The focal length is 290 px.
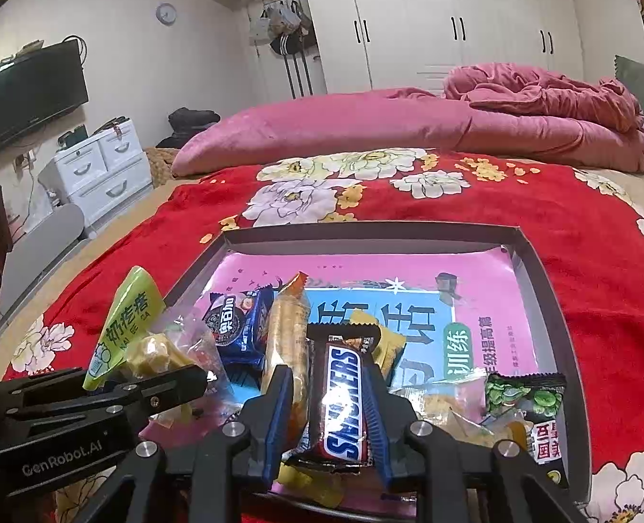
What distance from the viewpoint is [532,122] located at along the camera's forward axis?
0.472 m

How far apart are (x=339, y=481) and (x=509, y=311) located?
0.539 ft

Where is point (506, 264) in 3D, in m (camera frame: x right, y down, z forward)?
(0.156, -0.002, 0.215)

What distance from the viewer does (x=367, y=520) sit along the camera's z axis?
8.0 centimetres

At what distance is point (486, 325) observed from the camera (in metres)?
0.180

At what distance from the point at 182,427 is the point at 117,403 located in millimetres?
85

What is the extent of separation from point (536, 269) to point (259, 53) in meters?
3.639

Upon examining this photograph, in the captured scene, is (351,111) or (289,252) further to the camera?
(351,111)

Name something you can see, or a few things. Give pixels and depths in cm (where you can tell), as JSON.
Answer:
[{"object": "wall TV", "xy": [26, 97]}, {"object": "pink duvet", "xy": [538, 102], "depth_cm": 47.4}, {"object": "bed", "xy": [572, 260], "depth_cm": 19.8}, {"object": "Snickers", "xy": [340, 400], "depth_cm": 11.8}]

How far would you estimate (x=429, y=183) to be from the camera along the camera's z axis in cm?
34.8

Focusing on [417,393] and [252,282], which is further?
[252,282]

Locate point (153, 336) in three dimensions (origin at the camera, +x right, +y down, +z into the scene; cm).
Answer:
(-9.6, 4.0, 14.3)

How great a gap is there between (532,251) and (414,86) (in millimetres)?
2512

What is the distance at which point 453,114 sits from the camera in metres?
0.529

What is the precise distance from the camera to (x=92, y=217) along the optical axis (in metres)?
1.112

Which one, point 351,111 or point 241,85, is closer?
point 351,111

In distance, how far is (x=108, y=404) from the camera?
0.082 meters

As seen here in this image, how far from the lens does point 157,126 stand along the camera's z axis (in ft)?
6.008
